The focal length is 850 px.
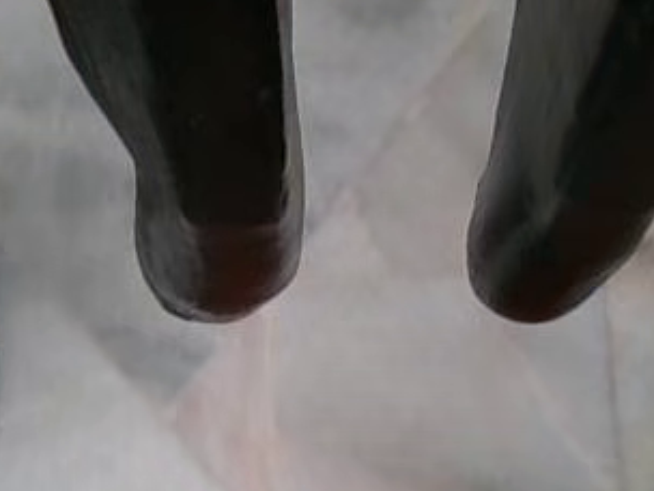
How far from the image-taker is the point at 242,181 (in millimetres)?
71

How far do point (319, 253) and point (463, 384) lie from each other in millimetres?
144

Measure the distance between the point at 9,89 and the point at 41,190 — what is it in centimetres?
7.8

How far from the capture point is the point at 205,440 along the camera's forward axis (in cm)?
58.7

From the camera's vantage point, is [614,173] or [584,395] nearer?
[614,173]

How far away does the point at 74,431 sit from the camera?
0.57m

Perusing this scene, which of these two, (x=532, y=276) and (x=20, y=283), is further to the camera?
(x=20, y=283)

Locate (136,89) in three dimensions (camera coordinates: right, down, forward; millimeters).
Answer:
(-14, -11, 61)

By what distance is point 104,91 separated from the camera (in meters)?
0.06

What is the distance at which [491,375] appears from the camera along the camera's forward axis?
24.74 inches

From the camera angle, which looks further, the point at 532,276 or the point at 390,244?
the point at 390,244

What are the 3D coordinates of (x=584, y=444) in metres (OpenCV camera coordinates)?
(0.193, 0.150, 0.630)

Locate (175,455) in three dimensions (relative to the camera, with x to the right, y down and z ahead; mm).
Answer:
(-106, 147, 582)

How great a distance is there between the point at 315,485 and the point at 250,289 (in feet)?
1.74

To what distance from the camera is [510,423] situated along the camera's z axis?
2.046 feet

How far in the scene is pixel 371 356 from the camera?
24.29 inches

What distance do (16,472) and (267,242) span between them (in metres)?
0.55

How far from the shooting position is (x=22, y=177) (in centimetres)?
60.2

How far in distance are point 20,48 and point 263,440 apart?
33.3 cm

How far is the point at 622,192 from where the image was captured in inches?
2.89

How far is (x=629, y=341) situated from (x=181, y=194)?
0.64m
